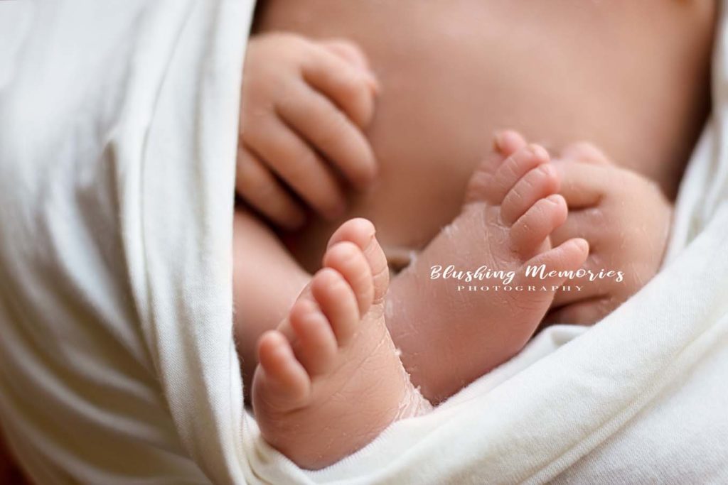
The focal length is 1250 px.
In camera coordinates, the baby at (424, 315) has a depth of 31.3 cm.
